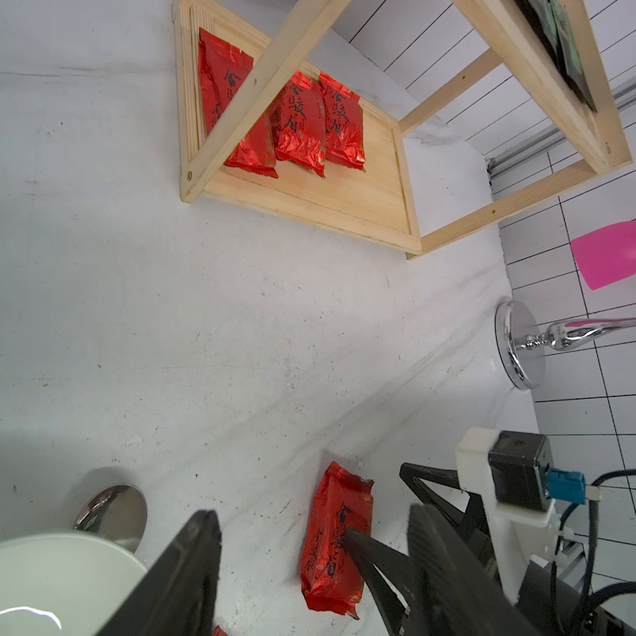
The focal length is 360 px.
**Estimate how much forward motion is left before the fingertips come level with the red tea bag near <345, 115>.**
About 35.7 cm.

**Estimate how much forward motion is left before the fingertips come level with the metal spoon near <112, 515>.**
About 6.3 cm.

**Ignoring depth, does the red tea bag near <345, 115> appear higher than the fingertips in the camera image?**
Yes.

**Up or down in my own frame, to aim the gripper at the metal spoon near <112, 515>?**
The gripper should go down.

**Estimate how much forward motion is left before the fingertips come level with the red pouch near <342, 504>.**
About 13.1 cm.

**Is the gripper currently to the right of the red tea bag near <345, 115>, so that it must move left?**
No.

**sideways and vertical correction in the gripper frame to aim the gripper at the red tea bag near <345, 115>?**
It's 4.4 cm right and 9.7 cm up.

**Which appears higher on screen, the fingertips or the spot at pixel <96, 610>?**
The fingertips are higher in the image.

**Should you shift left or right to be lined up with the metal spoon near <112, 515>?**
Hmm, left.

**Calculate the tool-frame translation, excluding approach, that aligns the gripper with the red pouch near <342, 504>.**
Move the gripper 3.1 cm right and 16.6 cm down.

